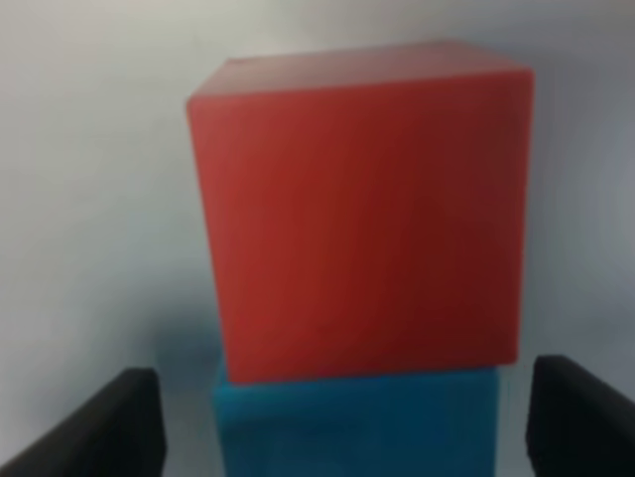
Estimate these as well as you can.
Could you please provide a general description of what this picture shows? The picture is a blurry close view of a red block in front of or on top of a blue block, against a greyish surface, with a dark gripper finger visible at each lower side.
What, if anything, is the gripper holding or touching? The gripper does not appear to be holding or touching anything, as gaps are visible beside both of its fingers.
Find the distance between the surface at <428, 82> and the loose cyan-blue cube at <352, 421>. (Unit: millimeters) 48 mm.
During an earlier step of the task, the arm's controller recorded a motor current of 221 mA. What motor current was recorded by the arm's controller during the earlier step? The recorded motor current was 221 mA.
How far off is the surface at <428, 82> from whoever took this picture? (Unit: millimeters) 69 mm.
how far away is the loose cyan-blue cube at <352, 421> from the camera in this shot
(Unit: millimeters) 87 mm.
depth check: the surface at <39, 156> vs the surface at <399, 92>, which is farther The surface at <39, 156>.
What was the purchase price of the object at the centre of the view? The photo cannot show its price.
